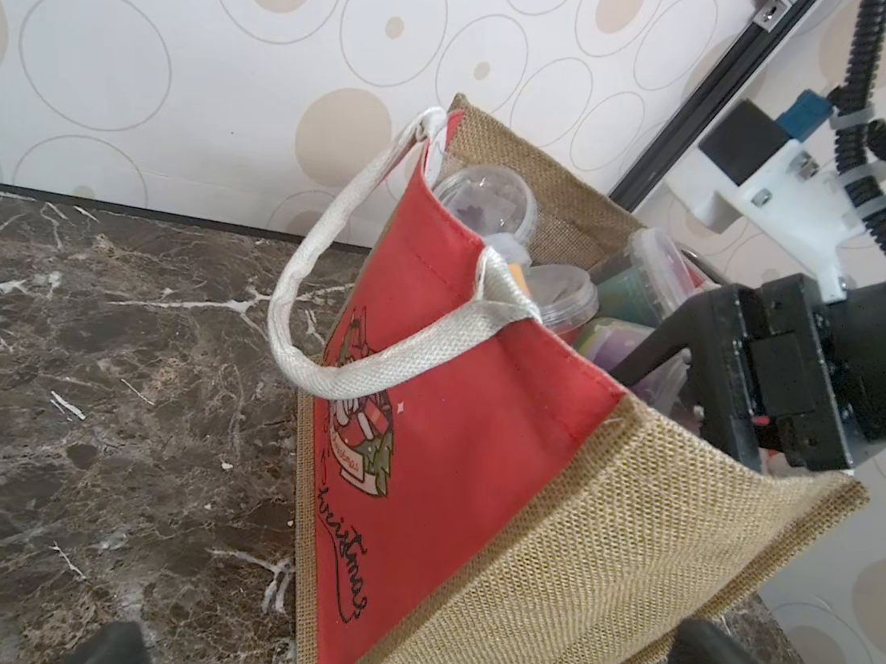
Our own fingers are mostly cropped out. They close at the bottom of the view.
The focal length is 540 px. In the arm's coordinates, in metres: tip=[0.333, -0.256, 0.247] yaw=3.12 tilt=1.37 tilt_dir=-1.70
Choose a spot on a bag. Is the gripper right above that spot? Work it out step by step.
Bag: at (521, 523)
Spot straight below the gripper: below the image
Offset right in the image ≈ 0.074 m
Offset up in the image ≈ 0.073 m
Image right, in the arm's axes = (cos(yaw), sin(yaw)) = (cos(3.12), sin(3.12)) = (-1.000, 0.022)
Image up, in the arm's axes = (-sin(yaw), cos(yaw)) = (-0.022, -1.000)
Move = offset right × image right + offset up × image up = 0.074 × (-1.000, 0.022) + 0.073 × (-0.022, -1.000) = (-0.076, -0.071) m
Goal = tip + move = (0.333, -0.256) + (-0.076, -0.071) = (0.257, -0.327) m
Length of the move = √((-0.076)² + (-0.071)²) = 0.104 m
Lined up (within 0.02 m)? 0.104 ≥ 0.02, so no
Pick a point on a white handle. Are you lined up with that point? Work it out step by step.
White handle: at (500, 303)
Spot straight below the gripper: below the image
Offset right in the image ≈ 0.036 m
Offset up in the image ≈ 0.118 m
Image right, in the arm's axes = (cos(yaw), sin(yaw)) = (cos(3.12), sin(3.12)) = (-1.000, 0.022)
Image up, in the arm's axes = (-sin(yaw), cos(yaw)) = (-0.022, -1.000)
Move = offset right × image right + offset up × image up = 0.036 × (-1.000, 0.022) + 0.118 × (-0.022, -1.000) = (-0.039, -0.117) m
Goal = tip + move = (0.333, -0.256) + (-0.039, -0.117) = (0.294, -0.373) m
Length of the move = √((-0.039)² + (-0.117)²) = 0.123 m
Lined up (within 0.02 m)? 0.123 ≥ 0.02, so no
